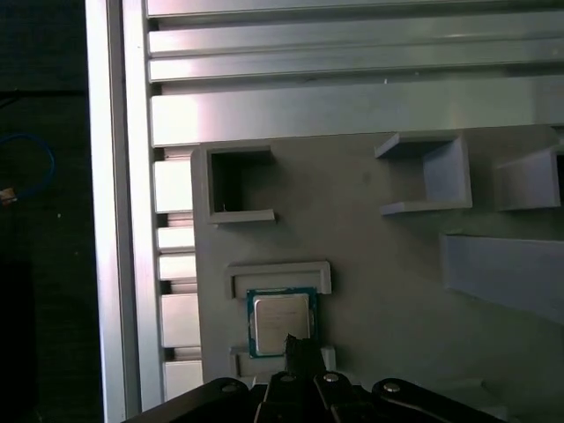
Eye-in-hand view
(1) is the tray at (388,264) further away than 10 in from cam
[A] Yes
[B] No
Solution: B
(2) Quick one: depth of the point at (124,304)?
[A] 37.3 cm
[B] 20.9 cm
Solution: B
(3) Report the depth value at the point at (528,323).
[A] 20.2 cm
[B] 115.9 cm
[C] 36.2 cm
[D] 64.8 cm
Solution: A
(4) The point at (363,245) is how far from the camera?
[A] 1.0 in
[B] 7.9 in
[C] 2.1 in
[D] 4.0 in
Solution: B
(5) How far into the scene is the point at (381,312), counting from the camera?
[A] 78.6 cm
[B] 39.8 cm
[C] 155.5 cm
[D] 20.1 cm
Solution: D
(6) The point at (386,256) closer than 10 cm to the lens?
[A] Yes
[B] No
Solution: B
